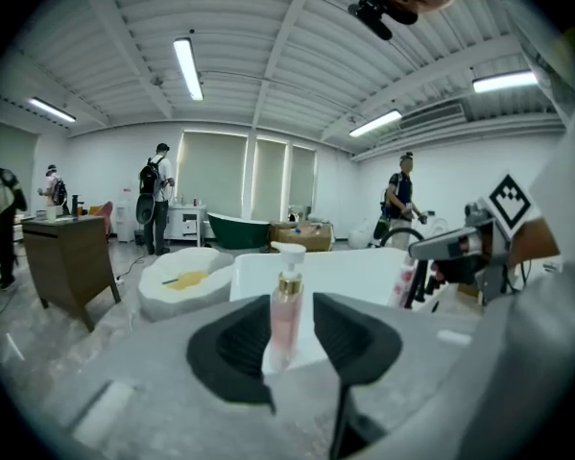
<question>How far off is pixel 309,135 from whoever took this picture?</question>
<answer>It's roughly 9.7 feet from the lens.</answer>
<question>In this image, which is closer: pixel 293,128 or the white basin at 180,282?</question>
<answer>Closer: the white basin at 180,282</answer>
